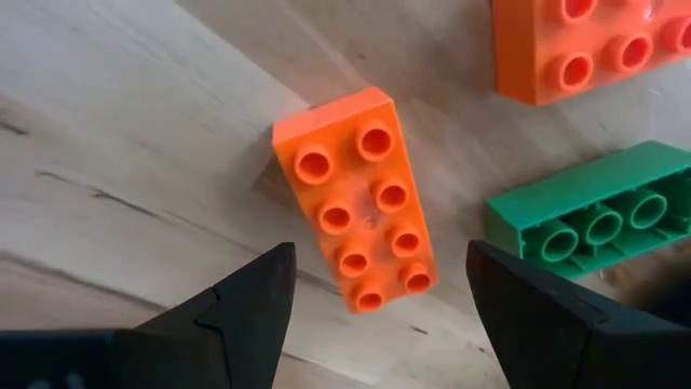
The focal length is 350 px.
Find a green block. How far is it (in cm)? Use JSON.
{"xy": [594, 211], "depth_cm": 11.2}
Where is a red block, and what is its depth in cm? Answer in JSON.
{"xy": [356, 200], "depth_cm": 9.3}
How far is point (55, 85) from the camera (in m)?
0.092
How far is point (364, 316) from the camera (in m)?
0.150
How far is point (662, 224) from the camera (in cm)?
12.2
